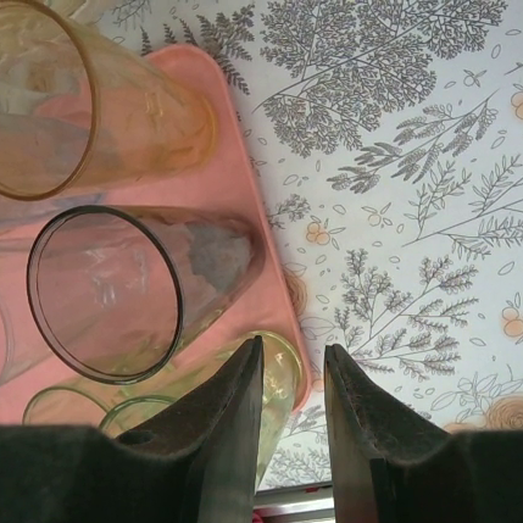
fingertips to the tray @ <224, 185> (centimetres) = 21.0
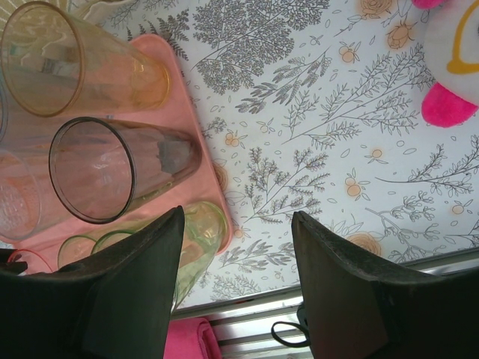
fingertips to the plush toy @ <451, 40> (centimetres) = 19.9
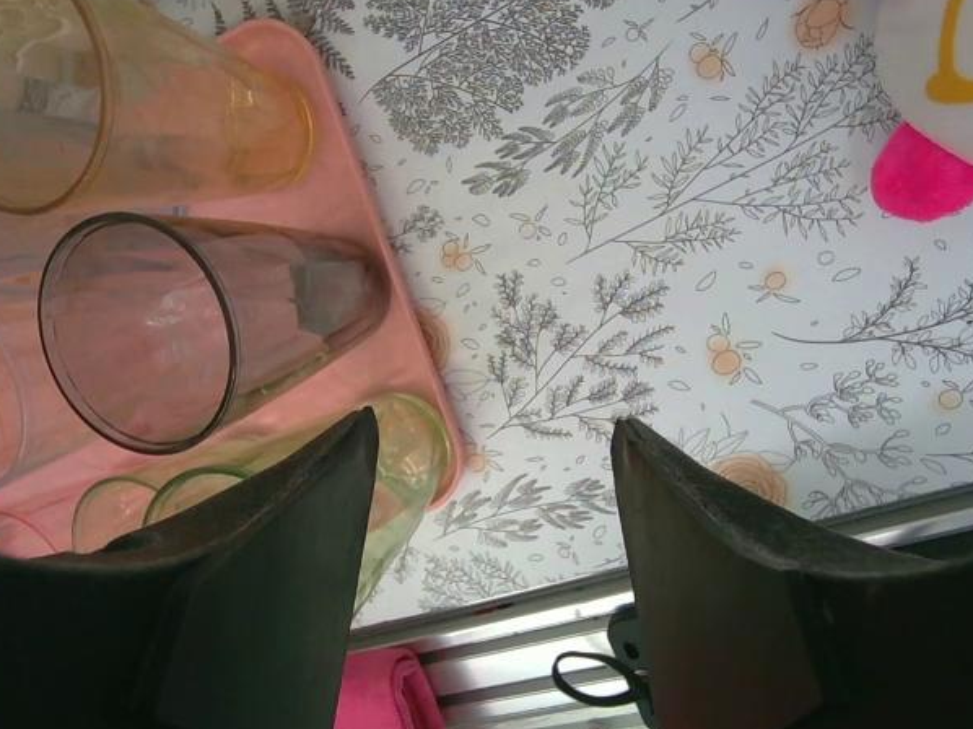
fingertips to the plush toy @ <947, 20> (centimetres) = 19.4
